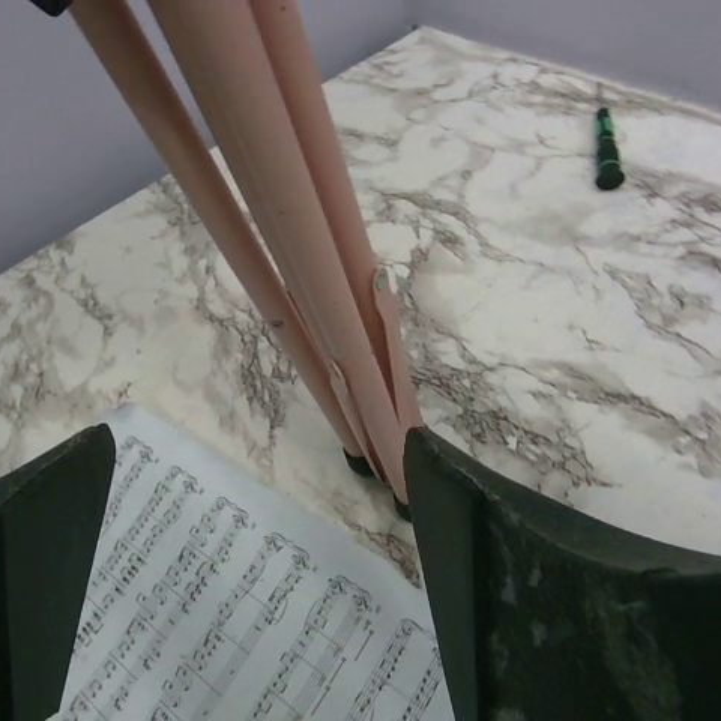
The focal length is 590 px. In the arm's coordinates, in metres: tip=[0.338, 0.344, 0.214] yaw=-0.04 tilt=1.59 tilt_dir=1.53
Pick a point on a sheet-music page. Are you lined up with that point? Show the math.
Sheet-music page: at (235, 607)
Spot straight below the gripper: (370, 654)
Gap right in the picture ≈ -0.072 m
Gap up in the picture ≈ 0.030 m
Picture right, in the arm's axes = (cos(yaw), sin(yaw)) = (cos(-0.04), sin(-0.04)) = (0.999, -0.040)
Picture up, in the arm's axes = (-sin(yaw), cos(yaw)) = (0.040, 0.999)
Move = gap right * picture right + gap up * picture up = -0.072 * (0.999, -0.040) + 0.030 * (0.040, 0.999) = (-0.071, 0.033) m
Goal = tip + move = (0.338, 0.344) + (-0.071, 0.033) = (0.267, 0.377) m
Length of the move = sqrt((-0.071)^2 + 0.033^2) = 0.078 m
Lined up (within 0.02 m)? 0.078 >= 0.02, so no
